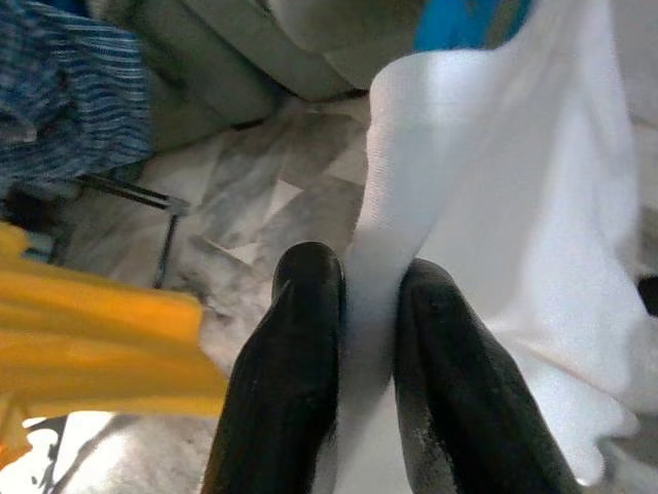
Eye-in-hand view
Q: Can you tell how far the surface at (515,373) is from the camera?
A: 63 mm
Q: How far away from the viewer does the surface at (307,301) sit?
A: 71 mm
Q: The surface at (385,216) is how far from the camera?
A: 79 mm
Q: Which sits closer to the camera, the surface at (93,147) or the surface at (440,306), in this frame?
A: The surface at (440,306)
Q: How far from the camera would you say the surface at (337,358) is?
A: 63 mm
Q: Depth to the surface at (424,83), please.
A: 78 mm
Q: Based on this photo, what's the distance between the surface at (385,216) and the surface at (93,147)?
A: 803 mm
